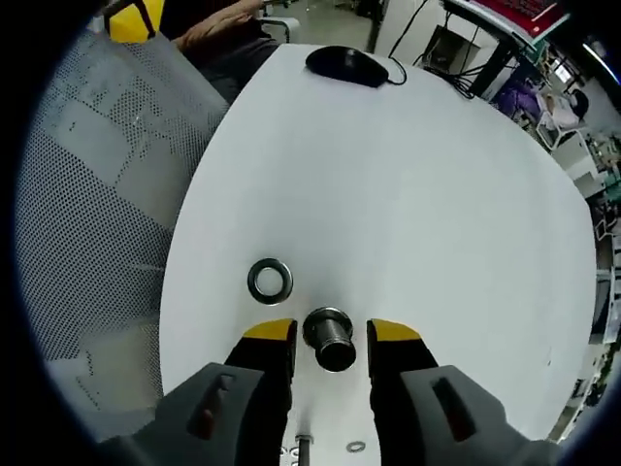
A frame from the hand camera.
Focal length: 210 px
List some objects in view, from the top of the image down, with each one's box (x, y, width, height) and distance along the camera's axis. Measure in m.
black computer mouse: [306, 46, 83, 41], 0.198 m
black metal ring: [247, 258, 46, 47], 0.157 m
dark metal bolt: [303, 308, 53, 64], 0.104 m

